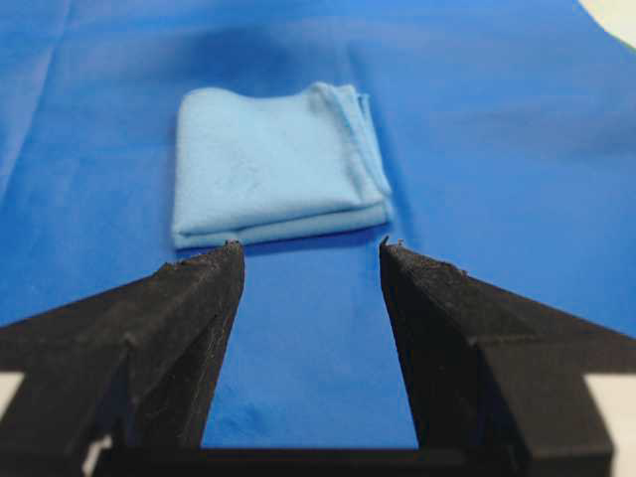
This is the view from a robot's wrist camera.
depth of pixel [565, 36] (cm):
57
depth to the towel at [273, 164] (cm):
44
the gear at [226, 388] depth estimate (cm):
No gear visible
